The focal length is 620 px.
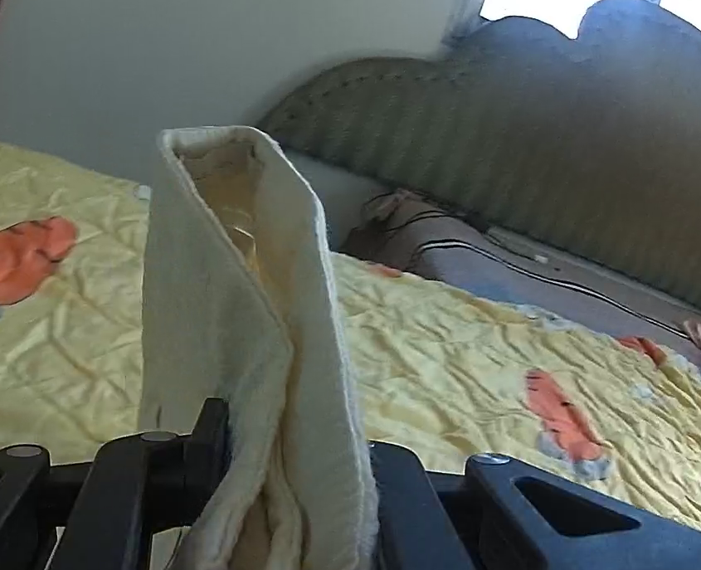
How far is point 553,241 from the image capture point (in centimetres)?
172.8

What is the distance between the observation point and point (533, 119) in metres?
1.572

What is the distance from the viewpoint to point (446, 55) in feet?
4.992

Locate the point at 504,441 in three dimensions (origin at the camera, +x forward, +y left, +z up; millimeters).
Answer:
(571, -151, -149)

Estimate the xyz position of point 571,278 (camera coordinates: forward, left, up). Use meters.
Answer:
(1.510, -0.564, 0.014)

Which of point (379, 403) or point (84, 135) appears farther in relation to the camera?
point (84, 135)

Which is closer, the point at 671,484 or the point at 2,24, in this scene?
the point at 671,484

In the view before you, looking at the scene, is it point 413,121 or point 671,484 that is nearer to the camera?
point 671,484

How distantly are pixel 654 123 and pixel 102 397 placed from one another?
1709 millimetres

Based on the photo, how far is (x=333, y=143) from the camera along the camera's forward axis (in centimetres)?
153.5

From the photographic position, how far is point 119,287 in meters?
0.538

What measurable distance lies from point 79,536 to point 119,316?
456 millimetres

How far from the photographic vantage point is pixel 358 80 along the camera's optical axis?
1.484m

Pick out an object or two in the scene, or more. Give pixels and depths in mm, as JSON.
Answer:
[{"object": "headboard", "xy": [563, 144], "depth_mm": 1609}]

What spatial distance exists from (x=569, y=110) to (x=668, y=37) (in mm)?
414

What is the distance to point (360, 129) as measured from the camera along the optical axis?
1530 mm

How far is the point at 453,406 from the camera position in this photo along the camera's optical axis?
59.2 centimetres

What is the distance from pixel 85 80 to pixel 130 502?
1582 mm
